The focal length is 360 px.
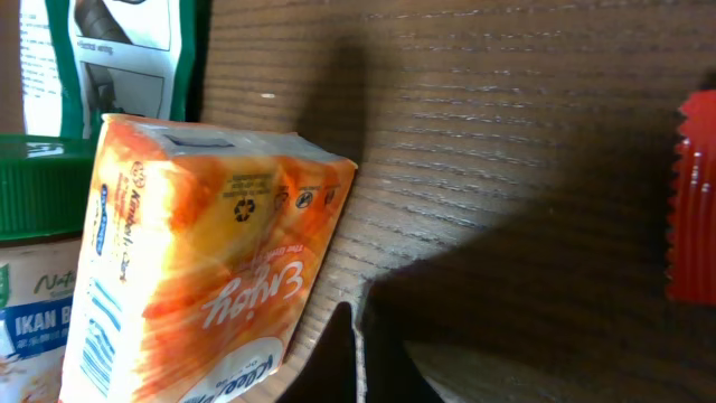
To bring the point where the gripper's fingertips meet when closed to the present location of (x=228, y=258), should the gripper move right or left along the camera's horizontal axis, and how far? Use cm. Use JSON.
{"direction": "left", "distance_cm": 2.4}

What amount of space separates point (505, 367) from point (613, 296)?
0.090ft

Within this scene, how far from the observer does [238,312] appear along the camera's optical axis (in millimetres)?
81

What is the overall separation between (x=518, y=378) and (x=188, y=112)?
0.426ft

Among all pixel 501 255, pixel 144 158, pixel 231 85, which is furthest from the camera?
pixel 231 85

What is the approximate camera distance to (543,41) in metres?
0.071

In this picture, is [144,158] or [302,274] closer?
[144,158]

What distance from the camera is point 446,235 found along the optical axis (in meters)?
0.085

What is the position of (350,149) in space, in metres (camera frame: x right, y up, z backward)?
(-0.001, 0.013, -0.097)

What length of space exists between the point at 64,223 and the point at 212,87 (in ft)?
0.200

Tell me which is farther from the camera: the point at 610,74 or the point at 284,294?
the point at 284,294

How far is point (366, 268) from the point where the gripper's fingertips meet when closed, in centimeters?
1.7

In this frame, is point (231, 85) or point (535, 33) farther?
point (231, 85)

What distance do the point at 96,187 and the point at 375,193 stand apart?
0.059 metres

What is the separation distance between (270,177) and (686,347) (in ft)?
0.264

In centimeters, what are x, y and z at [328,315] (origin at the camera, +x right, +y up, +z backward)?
(-0.8, -3.4, -10.6)

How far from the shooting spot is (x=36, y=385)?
0.107 meters

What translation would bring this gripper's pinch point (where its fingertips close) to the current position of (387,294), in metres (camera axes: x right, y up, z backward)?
(0.009, 0.010, 0.000)

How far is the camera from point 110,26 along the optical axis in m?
0.130

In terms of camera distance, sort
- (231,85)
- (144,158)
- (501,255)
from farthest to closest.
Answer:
1. (231,85)
2. (501,255)
3. (144,158)

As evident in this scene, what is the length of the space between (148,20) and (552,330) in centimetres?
15.1

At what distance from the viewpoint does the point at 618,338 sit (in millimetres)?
68

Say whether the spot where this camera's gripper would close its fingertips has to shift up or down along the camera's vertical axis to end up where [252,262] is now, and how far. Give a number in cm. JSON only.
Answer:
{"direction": "up", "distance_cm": 2.1}

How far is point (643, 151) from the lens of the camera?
0.210 feet

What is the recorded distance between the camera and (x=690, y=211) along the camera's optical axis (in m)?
0.057

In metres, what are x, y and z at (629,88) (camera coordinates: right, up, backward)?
(0.049, 0.020, -0.064)

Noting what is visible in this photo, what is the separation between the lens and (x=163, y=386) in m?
0.074
